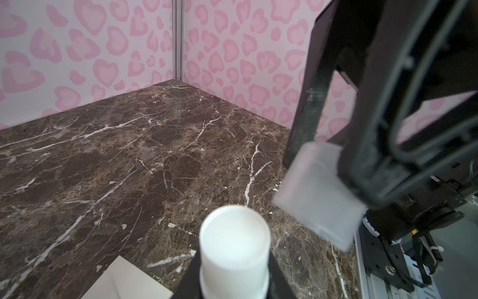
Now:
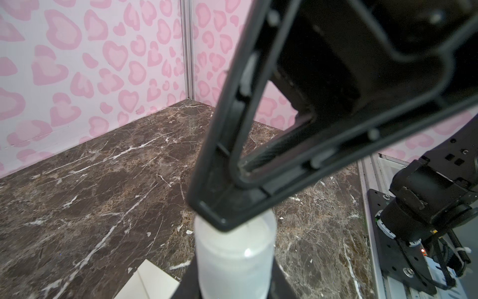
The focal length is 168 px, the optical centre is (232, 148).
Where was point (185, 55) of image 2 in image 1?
[174, 29]
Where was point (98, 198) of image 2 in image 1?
[63, 182]
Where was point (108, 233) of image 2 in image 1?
[73, 224]
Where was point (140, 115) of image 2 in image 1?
[119, 91]
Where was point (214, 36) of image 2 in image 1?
[208, 11]
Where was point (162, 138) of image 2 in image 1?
[144, 119]
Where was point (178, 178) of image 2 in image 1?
[161, 164]
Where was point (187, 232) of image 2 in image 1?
[169, 225]
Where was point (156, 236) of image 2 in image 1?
[132, 229]
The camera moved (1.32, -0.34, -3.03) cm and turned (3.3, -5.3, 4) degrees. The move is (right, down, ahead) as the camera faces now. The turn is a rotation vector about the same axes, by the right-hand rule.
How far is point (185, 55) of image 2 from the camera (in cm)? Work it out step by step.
Same point in image 1: (174, 29)
Lens distortion: small, but non-square pixels can throw off triangulation
Estimated depth ≈ 72.1 cm
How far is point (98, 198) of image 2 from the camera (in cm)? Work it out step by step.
Same point in image 1: (63, 182)
Lens distortion: small
Without the rotation = (63, 182) rotated by (-3.3, 5.3, -4) degrees = (92, 199)
Disparity in x = 92 − 98 = -6 px, too small to triangulate
Estimated depth ≈ 33.5 cm
